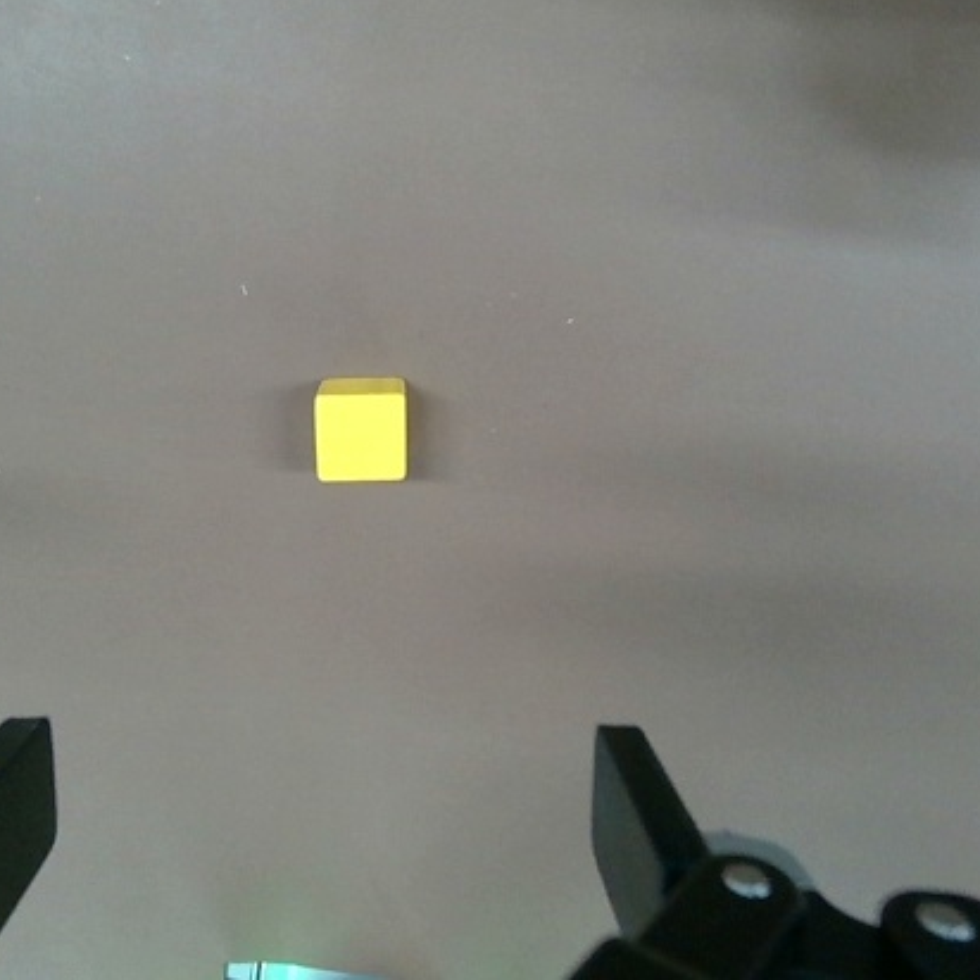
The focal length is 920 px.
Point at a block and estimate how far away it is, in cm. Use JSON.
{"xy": [360, 431], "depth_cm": 50.8}
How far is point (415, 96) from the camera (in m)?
0.51
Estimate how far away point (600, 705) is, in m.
0.59
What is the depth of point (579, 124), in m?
0.51
